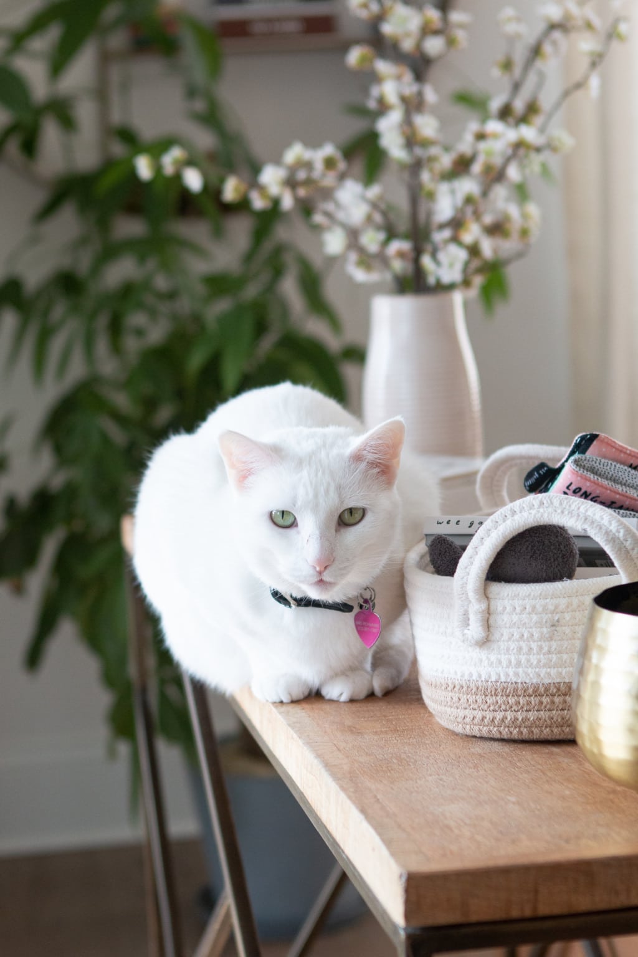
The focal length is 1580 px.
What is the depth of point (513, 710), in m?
1.114
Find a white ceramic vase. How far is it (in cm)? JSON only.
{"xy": [423, 372], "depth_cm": 176.6}
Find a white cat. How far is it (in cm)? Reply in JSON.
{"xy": [280, 544], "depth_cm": 124.5}
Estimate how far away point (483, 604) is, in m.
1.109
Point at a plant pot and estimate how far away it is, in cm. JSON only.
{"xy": [271, 848], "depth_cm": 240.9}
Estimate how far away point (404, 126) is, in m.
1.731
